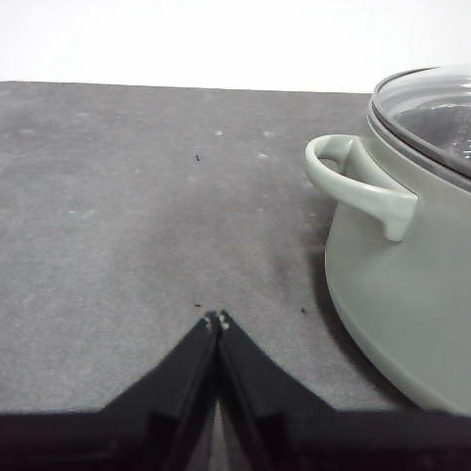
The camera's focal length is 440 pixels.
- Along the gripper's pointing direction, how far is the fingertip plane from the lid near x=458, y=113? (in inches) Tell me briefly.
- About 8.0 inches.
- Could you tell me the side and height adjustment to line the gripper up with the lid near x=458, y=113? (in inches) Tell me briefly.
- 6.5 inches to the right and 1.7 inches up to line up with the lid near x=458, y=113.
